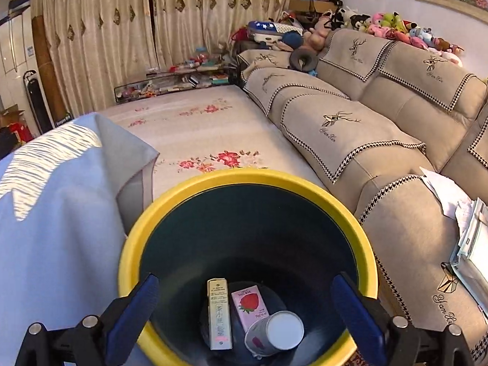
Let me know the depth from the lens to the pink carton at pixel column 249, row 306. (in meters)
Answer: 0.351 m or so.
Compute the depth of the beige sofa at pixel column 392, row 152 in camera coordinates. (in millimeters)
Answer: The beige sofa at pixel column 392, row 152 sits about 695 mm away.
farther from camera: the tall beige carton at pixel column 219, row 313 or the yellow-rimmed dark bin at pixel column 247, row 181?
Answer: The tall beige carton, I'd say.
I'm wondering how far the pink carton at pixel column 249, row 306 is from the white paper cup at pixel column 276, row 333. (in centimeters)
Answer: I'd say 10.3 cm.
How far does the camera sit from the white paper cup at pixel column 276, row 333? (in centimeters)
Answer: Approximately 25.3 cm.
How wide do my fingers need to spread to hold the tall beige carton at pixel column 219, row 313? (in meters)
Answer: Roughly 0.033 m.
